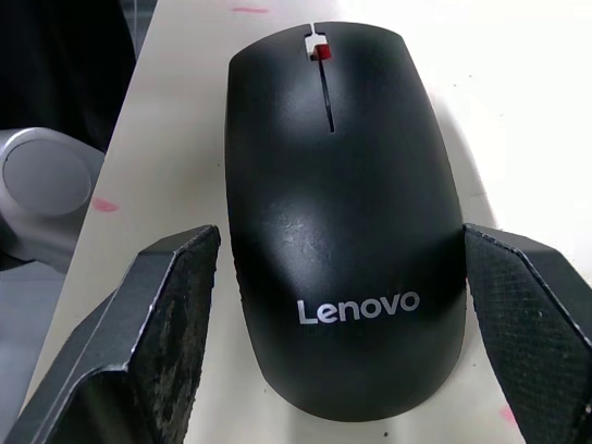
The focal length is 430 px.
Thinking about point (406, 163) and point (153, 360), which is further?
point (406, 163)

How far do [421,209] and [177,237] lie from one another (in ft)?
0.182

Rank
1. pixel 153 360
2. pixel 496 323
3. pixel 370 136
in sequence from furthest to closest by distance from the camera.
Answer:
pixel 370 136
pixel 496 323
pixel 153 360

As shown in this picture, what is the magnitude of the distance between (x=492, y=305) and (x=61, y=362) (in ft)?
0.255

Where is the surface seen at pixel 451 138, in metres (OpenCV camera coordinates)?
(0.054, -0.029, 0.147)

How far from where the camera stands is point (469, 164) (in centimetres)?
14.1

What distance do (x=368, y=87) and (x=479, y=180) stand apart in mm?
51

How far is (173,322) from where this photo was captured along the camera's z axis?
0.234 ft

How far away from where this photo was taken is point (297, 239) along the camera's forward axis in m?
0.097

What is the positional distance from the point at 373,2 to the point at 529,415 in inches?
6.97

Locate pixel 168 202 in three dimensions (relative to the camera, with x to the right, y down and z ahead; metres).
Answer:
(-0.041, -0.006, 0.138)

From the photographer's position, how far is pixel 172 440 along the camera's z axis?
2.75 inches

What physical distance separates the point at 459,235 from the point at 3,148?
0.940 feet

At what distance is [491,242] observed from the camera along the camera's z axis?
8.8 centimetres

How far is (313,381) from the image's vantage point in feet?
0.313

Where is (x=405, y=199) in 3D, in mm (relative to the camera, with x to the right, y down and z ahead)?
(25, -5, 99)

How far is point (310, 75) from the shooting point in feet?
0.382

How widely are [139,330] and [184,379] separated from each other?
0.021 metres

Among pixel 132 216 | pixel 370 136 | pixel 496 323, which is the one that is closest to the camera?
pixel 496 323

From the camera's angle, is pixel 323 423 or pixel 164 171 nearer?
pixel 323 423

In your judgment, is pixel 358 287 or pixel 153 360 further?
pixel 358 287

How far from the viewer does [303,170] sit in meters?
0.103

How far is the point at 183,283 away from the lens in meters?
0.079
